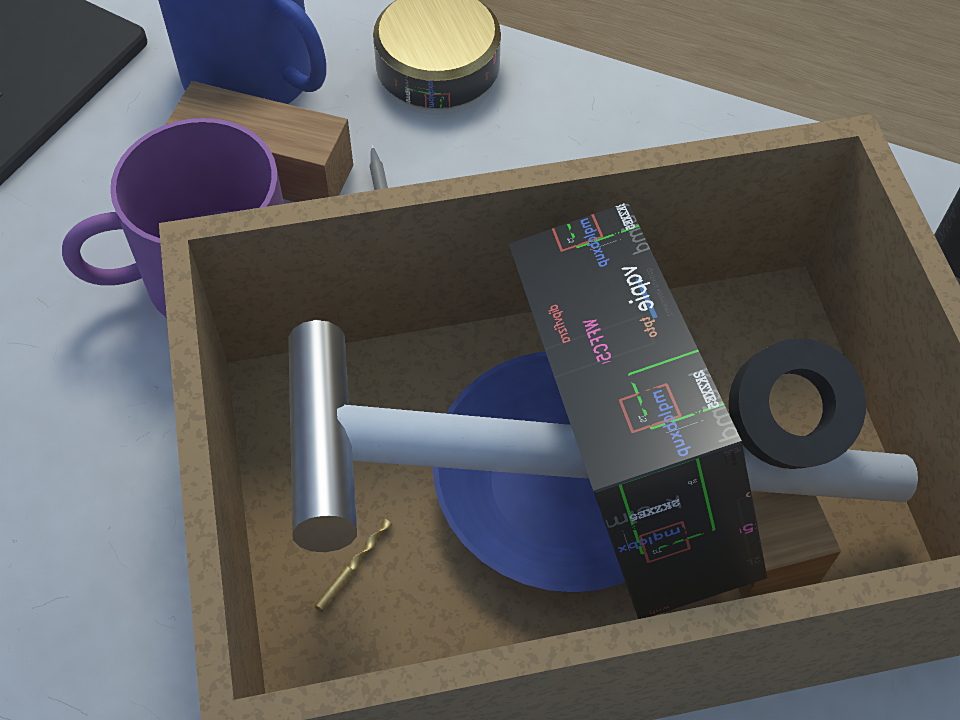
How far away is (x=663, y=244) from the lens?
2.251 feet

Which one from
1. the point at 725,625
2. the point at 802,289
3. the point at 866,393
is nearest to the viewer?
the point at 725,625

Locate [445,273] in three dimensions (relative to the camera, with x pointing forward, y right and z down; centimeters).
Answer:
(66.6, -1.9, -4.8)

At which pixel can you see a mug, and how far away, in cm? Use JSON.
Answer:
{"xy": [246, 46], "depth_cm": 74.9}

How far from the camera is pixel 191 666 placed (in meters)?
0.607

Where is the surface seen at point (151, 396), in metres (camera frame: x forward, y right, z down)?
(0.688, -0.188, 0.021)

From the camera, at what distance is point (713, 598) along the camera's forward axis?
62.5cm

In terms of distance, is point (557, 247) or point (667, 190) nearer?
point (557, 247)

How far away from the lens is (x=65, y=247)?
0.667 meters

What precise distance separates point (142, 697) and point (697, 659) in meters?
0.276

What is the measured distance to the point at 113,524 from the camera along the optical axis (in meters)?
0.647

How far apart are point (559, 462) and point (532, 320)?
0.177 metres

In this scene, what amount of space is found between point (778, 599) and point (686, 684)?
0.244ft

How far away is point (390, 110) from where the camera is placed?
80.5cm

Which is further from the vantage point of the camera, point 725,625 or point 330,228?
point 330,228

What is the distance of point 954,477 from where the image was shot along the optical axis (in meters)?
0.597

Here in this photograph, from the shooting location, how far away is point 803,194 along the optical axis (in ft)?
2.207

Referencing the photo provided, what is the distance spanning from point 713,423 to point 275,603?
10.21 inches

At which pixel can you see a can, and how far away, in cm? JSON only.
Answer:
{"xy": [437, 51], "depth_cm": 78.5}
